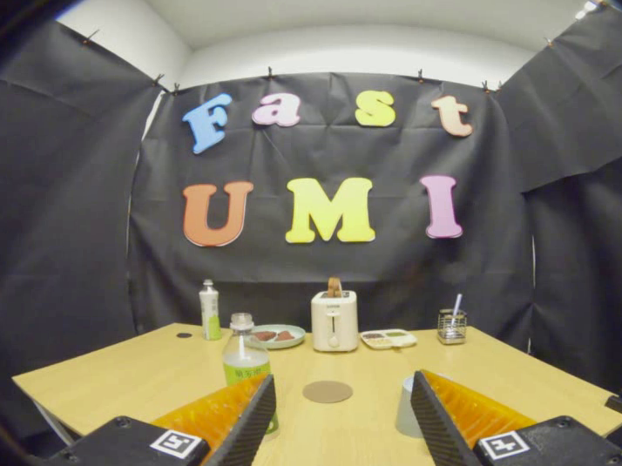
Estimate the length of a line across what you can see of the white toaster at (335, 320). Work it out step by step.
Physical size ~ 12.6 cm
Edges: (312, 322), (357, 320)
Size in the image = sqrt((357 - 312)**2 + (322 - 320)**2) = 45 px
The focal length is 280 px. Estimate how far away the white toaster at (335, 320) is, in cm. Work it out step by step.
Depth = focal length * physical size / size in the image = 280 * 12.6 / 45 = 78.4 cm
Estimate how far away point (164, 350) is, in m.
0.638
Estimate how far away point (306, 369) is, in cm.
62.4
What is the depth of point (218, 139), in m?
1.094
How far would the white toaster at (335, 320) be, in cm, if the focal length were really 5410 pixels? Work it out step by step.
Depth = focal length * physical size / size in the image = 5410 * 12.6 / 45 = 1514.8 cm
